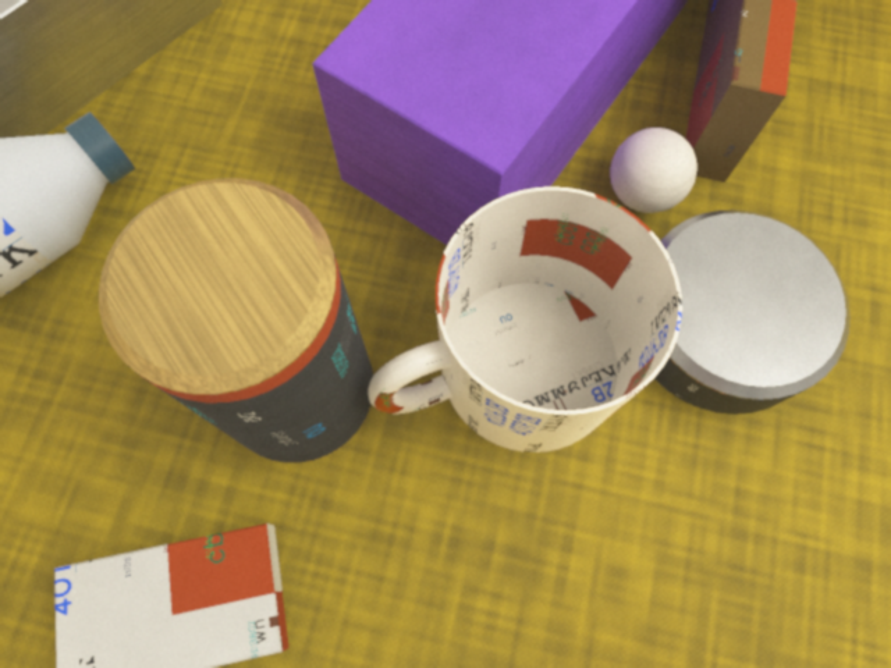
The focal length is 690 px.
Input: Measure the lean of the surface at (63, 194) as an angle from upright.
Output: 27 degrees
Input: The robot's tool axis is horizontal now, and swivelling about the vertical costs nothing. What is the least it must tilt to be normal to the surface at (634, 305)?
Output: 1 degree
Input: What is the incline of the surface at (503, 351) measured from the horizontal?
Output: 0 degrees
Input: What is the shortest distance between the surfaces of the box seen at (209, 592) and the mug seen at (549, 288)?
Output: 6 cm
